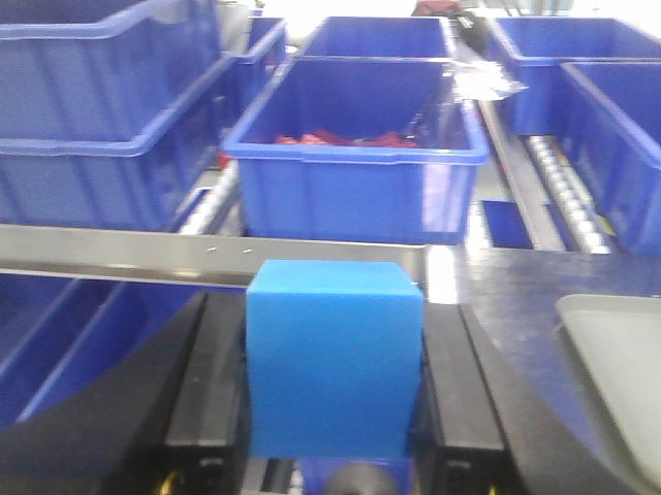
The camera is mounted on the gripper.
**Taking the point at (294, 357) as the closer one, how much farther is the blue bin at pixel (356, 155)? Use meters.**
0.541

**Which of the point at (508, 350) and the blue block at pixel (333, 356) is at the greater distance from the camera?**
point at (508, 350)

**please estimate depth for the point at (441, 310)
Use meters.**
0.111

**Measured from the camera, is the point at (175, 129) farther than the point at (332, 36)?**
No

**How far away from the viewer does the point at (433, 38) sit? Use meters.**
1.360

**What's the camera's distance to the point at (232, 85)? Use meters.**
1.054

